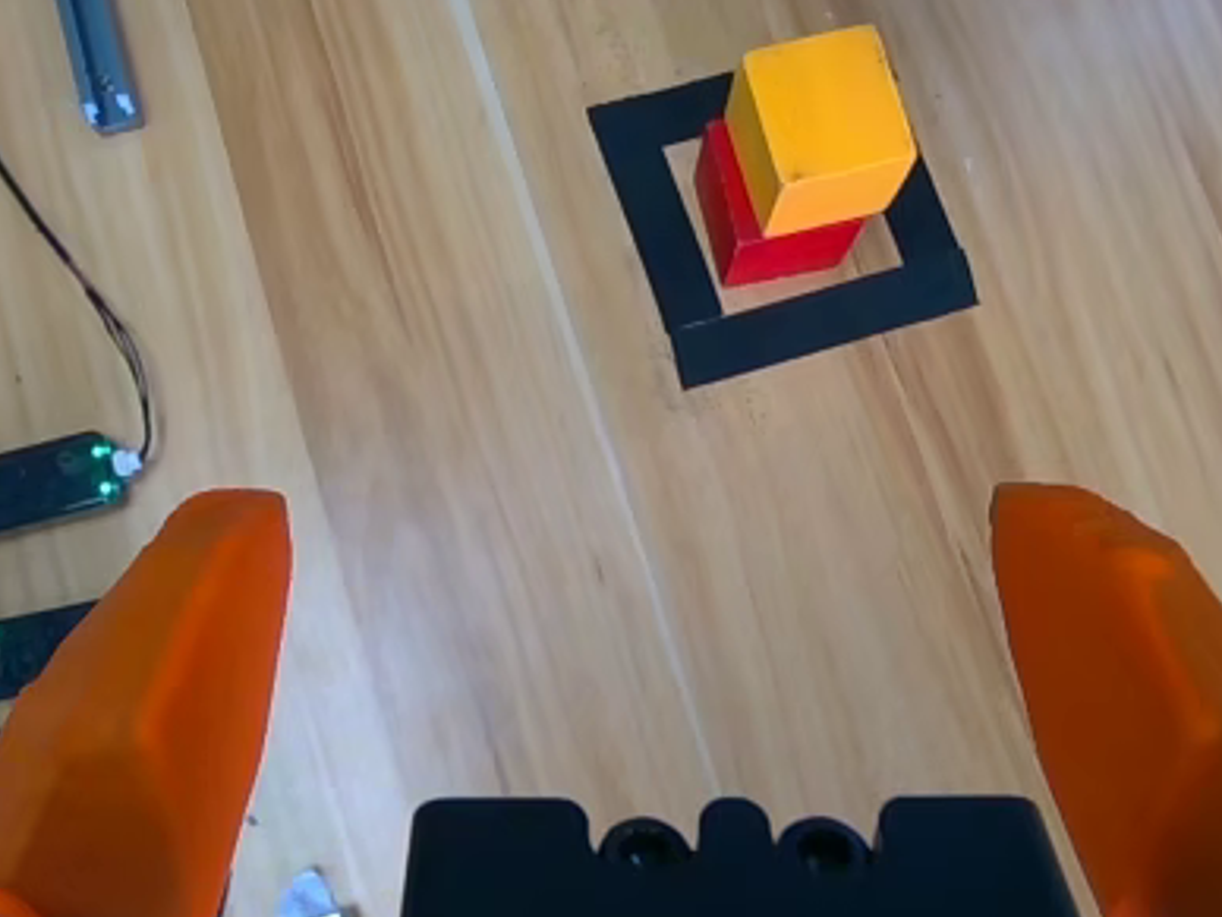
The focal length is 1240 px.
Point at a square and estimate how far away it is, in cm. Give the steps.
Location: (817, 105)
Edges: (795, 41), (846, 220)
Size in the image = √((846 - 795)² + (220 - 41)²) = 186 px
True size ≈ 5.1 cm
Distance = focal length · true size / size in the image = 1240 · 5.1 / 186 = 34.0 cm
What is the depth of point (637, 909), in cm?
7.6
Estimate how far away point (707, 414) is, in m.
0.395
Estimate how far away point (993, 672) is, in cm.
38.3
